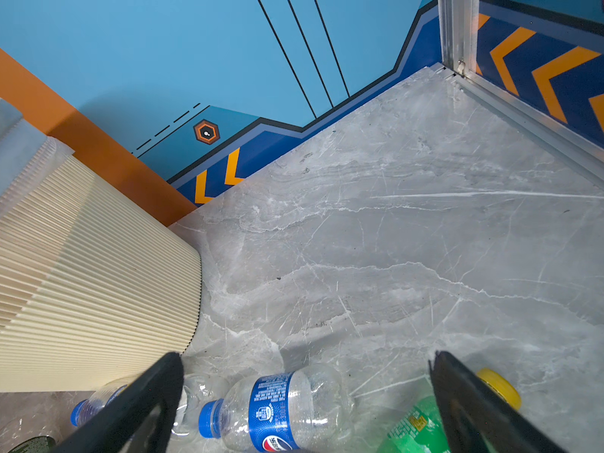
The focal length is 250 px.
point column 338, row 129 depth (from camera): 47 cm
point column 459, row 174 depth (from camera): 32 cm
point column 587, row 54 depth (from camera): 27 cm
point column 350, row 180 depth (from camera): 40 cm
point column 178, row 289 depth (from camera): 37 cm
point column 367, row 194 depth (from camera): 37 cm
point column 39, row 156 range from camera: 26 cm
